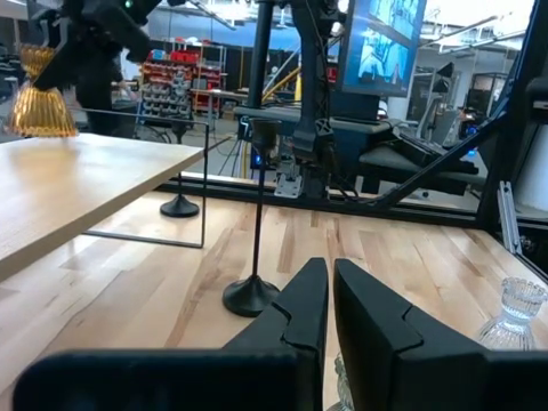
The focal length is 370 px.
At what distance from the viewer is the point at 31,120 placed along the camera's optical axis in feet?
1.430

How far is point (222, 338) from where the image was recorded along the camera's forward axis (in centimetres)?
32.0

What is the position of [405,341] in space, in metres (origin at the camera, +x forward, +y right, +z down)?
(0.059, 0.022, 0.022)

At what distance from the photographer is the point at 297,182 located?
687 mm

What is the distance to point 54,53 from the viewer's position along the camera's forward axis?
0.401m

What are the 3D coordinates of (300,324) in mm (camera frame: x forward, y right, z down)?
(66, 5, 21)

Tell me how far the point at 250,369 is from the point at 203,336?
30.6 cm

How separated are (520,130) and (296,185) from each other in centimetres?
42.9

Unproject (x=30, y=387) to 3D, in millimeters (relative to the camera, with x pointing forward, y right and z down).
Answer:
(37, -24, 18)

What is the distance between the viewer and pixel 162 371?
1.42 inches

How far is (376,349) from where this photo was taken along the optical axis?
66mm

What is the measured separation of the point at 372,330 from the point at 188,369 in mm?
42

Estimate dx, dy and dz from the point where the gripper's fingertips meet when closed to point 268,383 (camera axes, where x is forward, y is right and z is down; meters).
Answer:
(-0.073, -0.018, -0.003)

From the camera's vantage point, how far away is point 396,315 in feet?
0.225

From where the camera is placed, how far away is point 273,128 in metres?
0.348

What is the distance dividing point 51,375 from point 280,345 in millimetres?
32

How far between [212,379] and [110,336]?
0.322 meters

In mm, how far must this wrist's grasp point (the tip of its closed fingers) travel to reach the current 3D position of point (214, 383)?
76

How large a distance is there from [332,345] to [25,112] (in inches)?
16.38

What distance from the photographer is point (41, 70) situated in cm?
40.6
